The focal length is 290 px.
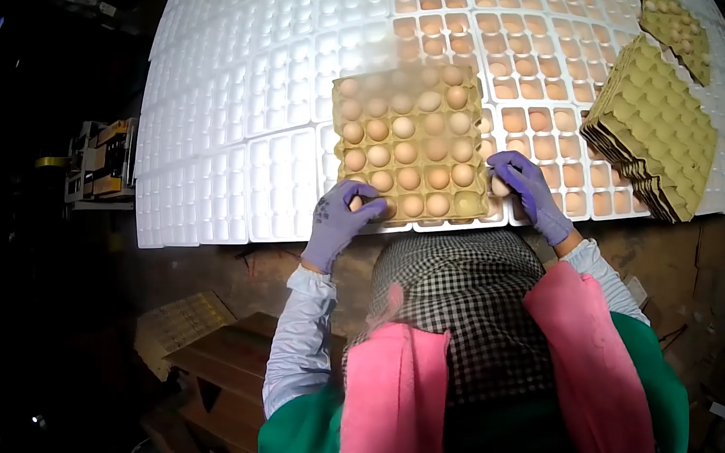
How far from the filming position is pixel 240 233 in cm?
65.9

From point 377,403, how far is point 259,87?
2.306ft

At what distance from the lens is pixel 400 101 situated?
491 mm

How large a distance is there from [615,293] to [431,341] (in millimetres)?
293

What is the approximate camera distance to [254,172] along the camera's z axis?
2.119 feet

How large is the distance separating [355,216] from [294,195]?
0.809ft

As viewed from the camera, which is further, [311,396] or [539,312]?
[311,396]

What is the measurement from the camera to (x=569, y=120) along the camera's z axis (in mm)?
469

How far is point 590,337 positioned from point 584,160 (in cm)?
44.2

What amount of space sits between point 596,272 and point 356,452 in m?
0.372

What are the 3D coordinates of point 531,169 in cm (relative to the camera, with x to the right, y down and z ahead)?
(24.2, -8.4, 36.0)

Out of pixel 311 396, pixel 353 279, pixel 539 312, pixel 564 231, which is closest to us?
pixel 539 312

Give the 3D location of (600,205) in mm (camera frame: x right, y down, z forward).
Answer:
(508, -47, 463)

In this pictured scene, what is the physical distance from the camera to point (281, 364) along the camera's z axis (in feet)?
1.167

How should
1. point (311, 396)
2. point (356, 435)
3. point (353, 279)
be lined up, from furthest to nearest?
point (353, 279), point (311, 396), point (356, 435)

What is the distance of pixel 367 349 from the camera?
0.765 feet

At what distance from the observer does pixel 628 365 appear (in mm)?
138

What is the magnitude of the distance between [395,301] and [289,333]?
17.5cm

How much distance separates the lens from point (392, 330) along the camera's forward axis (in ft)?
0.772

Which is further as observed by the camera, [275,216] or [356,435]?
[275,216]

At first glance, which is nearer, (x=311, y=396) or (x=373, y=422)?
(x=373, y=422)

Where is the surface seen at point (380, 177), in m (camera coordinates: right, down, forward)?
(0.033, -0.088, 0.519)

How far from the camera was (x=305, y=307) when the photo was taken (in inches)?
15.29
